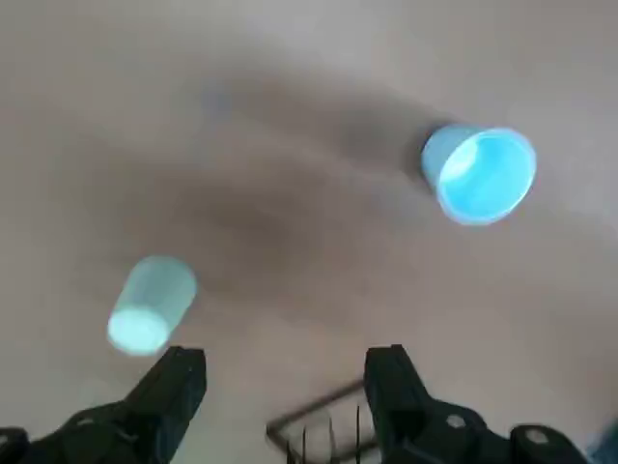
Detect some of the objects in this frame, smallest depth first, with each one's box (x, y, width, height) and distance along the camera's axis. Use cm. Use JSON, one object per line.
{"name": "light blue cup", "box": [422, 125, 114, 100], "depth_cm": 36.0}
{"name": "light blue cup", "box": [107, 256, 90, 100], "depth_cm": 37.2}
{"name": "black wire rack", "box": [267, 379, 112, 85], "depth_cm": 55.0}

